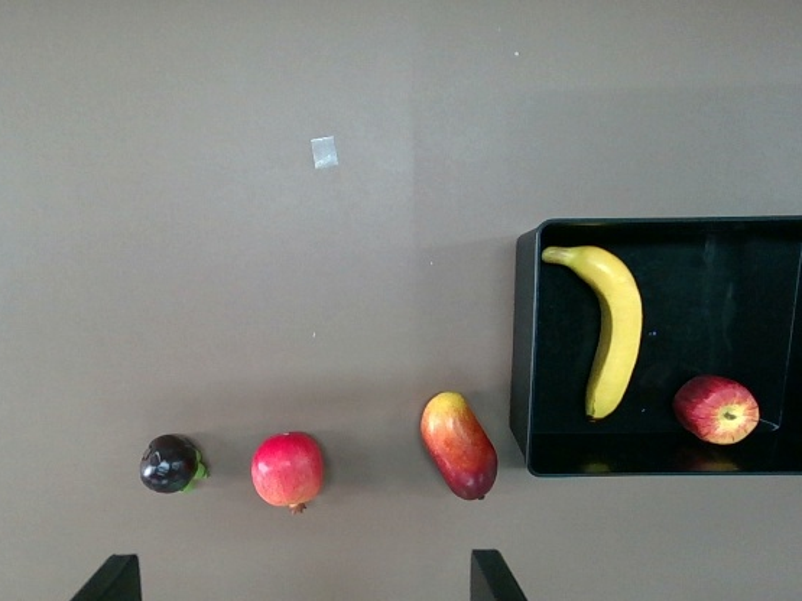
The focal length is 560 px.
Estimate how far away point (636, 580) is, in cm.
66.0
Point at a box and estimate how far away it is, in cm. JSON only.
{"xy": [717, 280], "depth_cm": 59.4}
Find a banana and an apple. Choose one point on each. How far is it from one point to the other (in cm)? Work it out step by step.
Banana: at (607, 275), depth ≈ 56.2 cm
Apple: at (713, 405), depth ≈ 55.9 cm
Offset in the image plane ≈ 16.8 cm
Depth offset = 56.2 - 55.9 = 0.3 cm
Distance = sqrt(offset in the image plane^2 + depth offset^2) = sqrt(16.8^2 + 0.3^2) = 16.8 cm
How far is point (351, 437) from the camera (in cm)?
63.6
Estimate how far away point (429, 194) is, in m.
0.586
